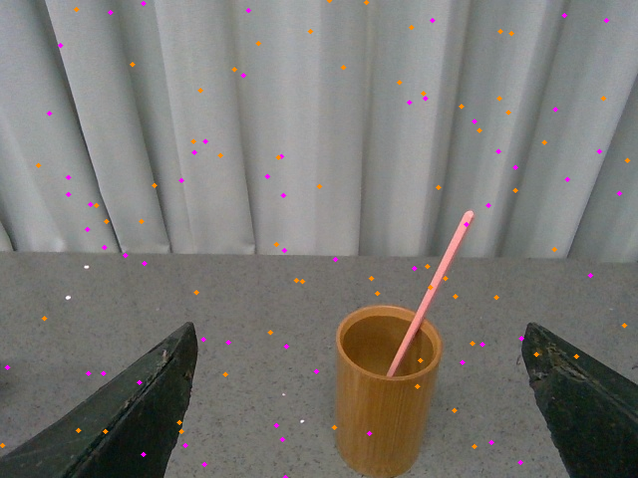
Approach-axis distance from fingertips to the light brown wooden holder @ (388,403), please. 118 millimeters.
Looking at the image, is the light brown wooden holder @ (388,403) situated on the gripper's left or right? Right.
